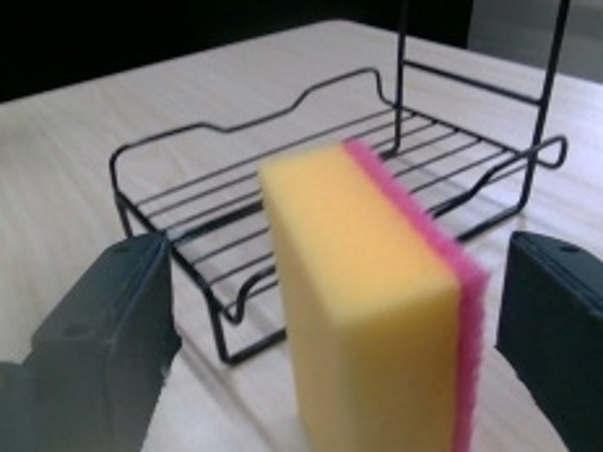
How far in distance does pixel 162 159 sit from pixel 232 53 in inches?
10.43

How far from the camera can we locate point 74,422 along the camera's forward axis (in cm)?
7.0

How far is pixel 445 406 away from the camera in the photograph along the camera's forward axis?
0.122 meters

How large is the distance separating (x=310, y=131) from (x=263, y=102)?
83 mm

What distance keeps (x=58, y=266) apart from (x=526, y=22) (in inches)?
57.05

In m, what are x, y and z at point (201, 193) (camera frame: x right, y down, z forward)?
(-0.065, -0.021, 0.368)

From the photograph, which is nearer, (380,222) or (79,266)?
(380,222)

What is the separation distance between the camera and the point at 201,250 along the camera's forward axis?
312 mm

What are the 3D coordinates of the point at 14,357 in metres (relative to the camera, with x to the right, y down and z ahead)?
(-0.131, 0.060, 0.252)

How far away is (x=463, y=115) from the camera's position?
43.7cm

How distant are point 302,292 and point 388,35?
568 mm

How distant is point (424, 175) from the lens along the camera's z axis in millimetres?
363

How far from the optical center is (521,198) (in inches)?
12.66

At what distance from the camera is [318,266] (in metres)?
0.116

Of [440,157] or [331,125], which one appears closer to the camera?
[440,157]

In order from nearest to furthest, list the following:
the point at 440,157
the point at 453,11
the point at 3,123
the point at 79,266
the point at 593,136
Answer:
the point at 79,266 < the point at 440,157 < the point at 593,136 < the point at 3,123 < the point at 453,11

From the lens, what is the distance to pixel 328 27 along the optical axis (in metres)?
0.691

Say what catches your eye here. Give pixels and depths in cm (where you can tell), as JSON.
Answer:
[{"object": "black wire rack", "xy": [227, 222]}, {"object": "pink backing", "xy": [469, 351], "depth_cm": 11.2}]
